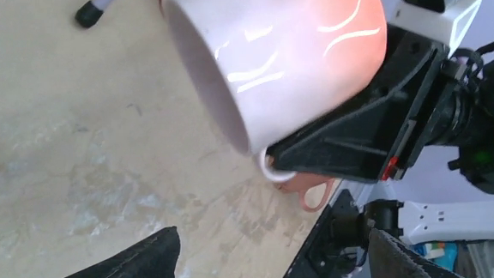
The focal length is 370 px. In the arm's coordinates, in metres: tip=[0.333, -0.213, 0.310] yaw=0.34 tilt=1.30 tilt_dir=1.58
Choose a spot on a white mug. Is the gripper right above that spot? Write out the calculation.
White mug: pixel (278, 25)
Where the gripper would land: (30, 262)
Offset right in the picture ≈ -0.013 m (measured in the arm's xy plane; from this camera angle, the point appears right of the landing spot)
Offset up in the picture ≈ 0.087 m
Picture right, in the arm's axes = (cos(yaw), sin(yaw)) = (cos(0.34), sin(0.34)) = (0.943, 0.333)
Picture up, in the arm's axes = (-sin(yaw), cos(yaw)) = (-0.333, 0.943)
Move = offset right × picture right + offset up × picture up = -0.013 × (0.943, 0.333) + 0.087 × (-0.333, 0.943) = (-0.041, 0.078) m
New position = tip + move = (0.333, -0.213) + (-0.041, 0.078) = (0.292, -0.135) m
Distance to move = √((-0.041)² + 0.078²) = 0.088 m
Lined up (within 0.02 m)? 0.088 ≥ 0.02, so no
